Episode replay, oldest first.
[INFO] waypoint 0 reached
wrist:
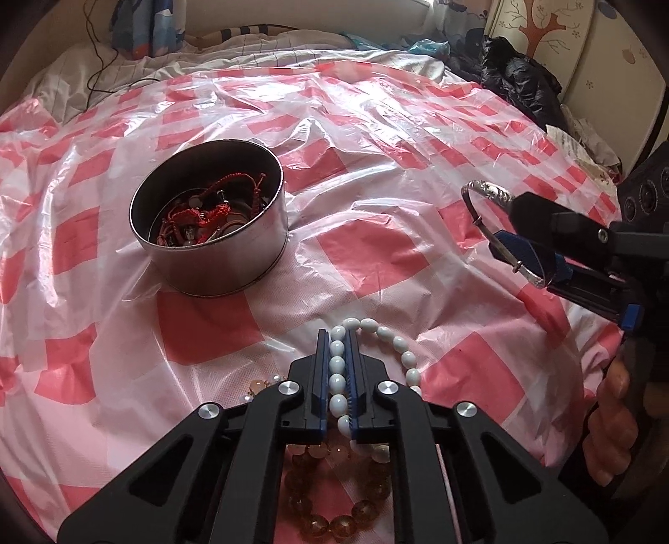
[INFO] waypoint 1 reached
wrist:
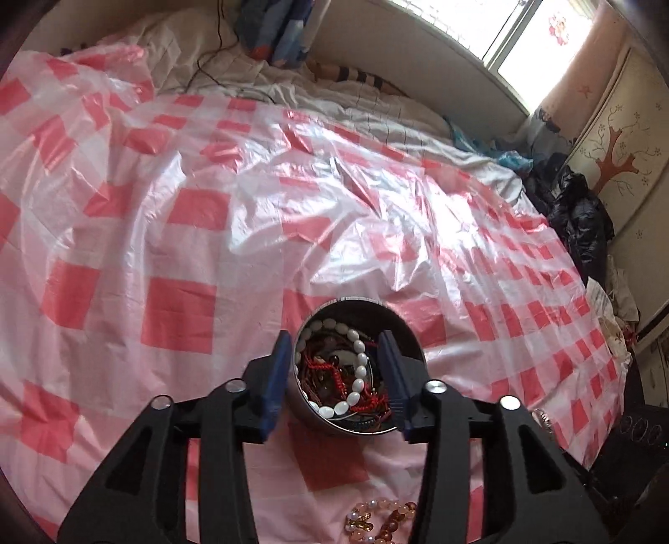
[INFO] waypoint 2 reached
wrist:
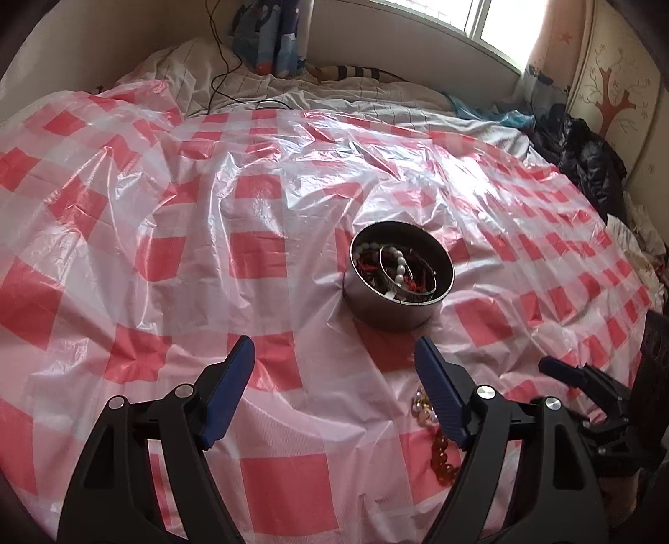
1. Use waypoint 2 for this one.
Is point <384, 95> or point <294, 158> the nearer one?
point <294, 158>
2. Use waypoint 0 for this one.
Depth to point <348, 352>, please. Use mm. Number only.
100
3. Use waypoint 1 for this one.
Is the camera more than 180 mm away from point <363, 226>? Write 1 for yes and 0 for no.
1
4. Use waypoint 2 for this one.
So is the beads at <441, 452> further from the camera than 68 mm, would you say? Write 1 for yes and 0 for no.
1
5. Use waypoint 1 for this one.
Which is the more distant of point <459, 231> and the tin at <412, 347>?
point <459, 231>
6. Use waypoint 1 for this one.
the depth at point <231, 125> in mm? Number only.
347
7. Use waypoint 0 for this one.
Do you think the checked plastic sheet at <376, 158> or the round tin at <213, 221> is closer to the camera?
round tin
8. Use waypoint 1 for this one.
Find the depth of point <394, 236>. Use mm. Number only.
329
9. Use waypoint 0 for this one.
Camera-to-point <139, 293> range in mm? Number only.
125
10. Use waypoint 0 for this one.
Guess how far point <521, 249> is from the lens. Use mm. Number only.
123
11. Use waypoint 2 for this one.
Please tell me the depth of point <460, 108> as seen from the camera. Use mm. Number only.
814
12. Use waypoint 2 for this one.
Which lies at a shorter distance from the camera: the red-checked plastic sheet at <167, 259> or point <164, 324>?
point <164, 324>
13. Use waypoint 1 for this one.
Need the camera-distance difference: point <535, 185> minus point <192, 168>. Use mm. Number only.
617
